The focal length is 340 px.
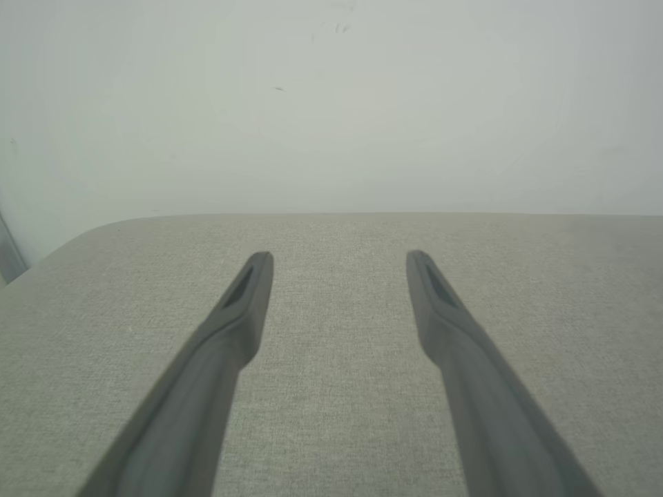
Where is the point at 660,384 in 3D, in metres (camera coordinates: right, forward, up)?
(0.243, 0.231, -0.101)

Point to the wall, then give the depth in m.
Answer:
(353, 103), 0.593 m

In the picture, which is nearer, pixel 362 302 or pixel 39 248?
pixel 362 302

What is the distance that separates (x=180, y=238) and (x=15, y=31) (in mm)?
500

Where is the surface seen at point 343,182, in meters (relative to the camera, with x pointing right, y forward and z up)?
(0.024, 0.669, 0.132)

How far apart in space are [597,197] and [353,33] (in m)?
0.582

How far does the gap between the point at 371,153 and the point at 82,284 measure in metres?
0.484

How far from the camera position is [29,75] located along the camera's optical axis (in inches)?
23.42

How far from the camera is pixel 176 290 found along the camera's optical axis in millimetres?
347

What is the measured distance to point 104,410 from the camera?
23.7 cm

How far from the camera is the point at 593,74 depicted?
21.46 inches

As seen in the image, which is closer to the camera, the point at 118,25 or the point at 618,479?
the point at 618,479

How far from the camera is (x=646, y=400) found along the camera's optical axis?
223 mm

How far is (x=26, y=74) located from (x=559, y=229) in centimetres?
90.4

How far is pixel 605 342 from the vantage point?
265 millimetres

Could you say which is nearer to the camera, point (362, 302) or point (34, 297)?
point (362, 302)

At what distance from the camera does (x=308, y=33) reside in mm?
541

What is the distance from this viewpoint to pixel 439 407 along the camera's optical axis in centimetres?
23.0
